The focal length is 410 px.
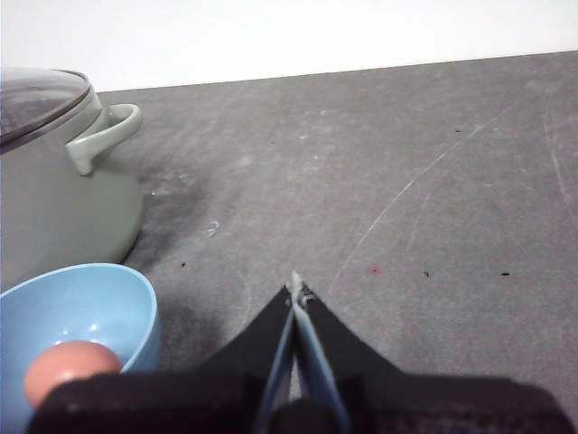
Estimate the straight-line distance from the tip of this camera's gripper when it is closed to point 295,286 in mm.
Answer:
6

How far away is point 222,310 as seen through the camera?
297mm

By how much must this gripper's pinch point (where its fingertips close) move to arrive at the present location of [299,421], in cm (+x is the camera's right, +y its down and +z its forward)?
(0.1, 0.8, -6.6)

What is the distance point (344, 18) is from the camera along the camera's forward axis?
0.691 m

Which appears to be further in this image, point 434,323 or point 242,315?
point 242,315

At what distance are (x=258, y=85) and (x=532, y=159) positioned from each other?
0.487 metres

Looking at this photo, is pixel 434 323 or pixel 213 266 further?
pixel 213 266

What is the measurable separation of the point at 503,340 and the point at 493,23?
1.958 feet

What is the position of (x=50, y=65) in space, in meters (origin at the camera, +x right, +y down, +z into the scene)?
(-0.495, -0.302, 0.821)

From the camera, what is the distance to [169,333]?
0.286 metres

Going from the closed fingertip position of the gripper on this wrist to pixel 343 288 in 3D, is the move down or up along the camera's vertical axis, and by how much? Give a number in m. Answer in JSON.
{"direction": "down", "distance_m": 0.028}

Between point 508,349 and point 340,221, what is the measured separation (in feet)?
0.556

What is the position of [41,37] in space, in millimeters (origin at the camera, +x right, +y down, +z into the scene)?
(-492, -345, 788)

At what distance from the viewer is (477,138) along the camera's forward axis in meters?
0.460

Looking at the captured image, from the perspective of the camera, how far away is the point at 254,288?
12.25 inches

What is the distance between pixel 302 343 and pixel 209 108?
61.8 cm

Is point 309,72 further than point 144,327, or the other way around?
point 309,72

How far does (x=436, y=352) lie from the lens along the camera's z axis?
0.805ft

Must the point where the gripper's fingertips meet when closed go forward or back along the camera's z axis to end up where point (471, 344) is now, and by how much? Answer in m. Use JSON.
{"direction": "forward", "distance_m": 0.112}

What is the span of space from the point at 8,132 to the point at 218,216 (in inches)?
7.57

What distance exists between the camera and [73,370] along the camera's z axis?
22.2 centimetres

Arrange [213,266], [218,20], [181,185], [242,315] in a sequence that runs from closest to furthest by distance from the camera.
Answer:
1. [242,315]
2. [213,266]
3. [181,185]
4. [218,20]

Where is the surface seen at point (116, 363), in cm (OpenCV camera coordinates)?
(-10.2, 8.4, 23.2)

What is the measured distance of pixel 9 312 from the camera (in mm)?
253

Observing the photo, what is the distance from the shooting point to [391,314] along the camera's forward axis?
0.273 metres

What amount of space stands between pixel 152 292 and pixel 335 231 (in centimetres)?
17.1

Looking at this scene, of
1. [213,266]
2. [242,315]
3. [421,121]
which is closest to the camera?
[242,315]
